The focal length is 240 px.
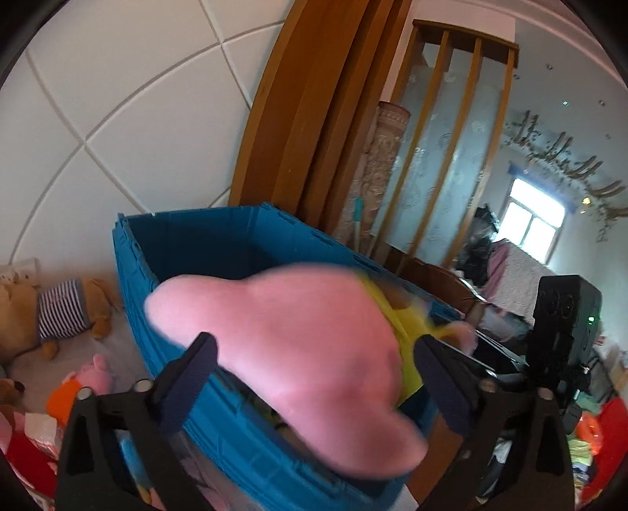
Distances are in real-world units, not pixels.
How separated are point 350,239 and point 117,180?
969 millimetres

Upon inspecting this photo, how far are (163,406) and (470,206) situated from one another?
1.382 m

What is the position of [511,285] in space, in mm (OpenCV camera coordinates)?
(2617, 270, 2378)

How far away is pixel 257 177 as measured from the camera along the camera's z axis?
0.630 meters

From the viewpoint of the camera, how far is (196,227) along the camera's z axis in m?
0.507

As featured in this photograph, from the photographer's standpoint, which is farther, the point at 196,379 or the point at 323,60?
the point at 323,60

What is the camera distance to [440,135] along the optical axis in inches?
41.70

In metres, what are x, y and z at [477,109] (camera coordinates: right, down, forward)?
(0.903, -0.854, 0.880)

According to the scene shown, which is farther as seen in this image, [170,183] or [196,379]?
[170,183]

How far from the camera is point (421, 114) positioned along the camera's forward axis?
1.068 meters

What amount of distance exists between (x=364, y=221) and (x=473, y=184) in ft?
2.133

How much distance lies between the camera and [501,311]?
2566 mm

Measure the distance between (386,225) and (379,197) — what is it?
26.3cm

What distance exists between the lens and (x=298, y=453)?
0.426ft

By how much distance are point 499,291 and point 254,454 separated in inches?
136.93

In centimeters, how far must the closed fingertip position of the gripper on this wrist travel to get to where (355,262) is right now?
37.9

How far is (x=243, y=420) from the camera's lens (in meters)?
0.144

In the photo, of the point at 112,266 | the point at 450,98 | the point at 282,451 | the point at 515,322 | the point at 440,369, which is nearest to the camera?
the point at 440,369

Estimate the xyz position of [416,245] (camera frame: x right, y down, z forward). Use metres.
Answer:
(0.583, -0.110, 1.271)

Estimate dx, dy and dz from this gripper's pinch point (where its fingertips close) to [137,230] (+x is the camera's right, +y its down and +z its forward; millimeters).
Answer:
(-351, -105, 255)

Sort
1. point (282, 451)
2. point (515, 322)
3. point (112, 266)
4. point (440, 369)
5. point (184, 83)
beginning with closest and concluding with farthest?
1. point (440, 369)
2. point (282, 451)
3. point (184, 83)
4. point (112, 266)
5. point (515, 322)

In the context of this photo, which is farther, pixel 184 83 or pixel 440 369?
pixel 184 83

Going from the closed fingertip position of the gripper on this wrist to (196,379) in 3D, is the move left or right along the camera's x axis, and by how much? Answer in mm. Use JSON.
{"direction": "left", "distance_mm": 48}

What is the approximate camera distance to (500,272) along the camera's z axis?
8.168ft

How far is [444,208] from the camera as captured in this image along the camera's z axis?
115.2cm

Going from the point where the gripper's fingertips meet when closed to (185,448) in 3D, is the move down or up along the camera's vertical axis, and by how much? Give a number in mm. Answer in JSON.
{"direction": "down", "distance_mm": 287}

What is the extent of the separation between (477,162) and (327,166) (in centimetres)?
87.3
